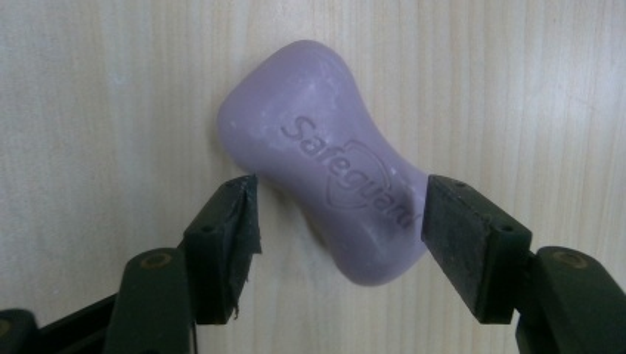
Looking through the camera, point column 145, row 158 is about 0.121 metres away.
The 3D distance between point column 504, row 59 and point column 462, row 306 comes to 0.135 metres.
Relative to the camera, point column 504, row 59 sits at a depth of 0.162 metres.
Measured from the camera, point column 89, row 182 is 0.117 metres away.
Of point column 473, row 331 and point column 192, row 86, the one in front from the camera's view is point column 192, row 86.
